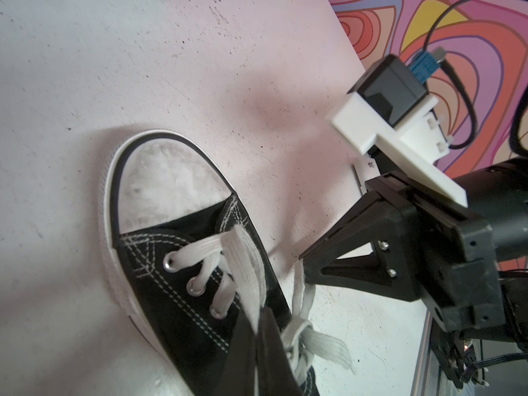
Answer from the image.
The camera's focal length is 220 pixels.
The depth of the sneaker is 11.0 centimeters.
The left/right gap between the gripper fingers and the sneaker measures 3.1 centimeters to the left.
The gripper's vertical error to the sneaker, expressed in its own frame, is 0.2 centimeters up.
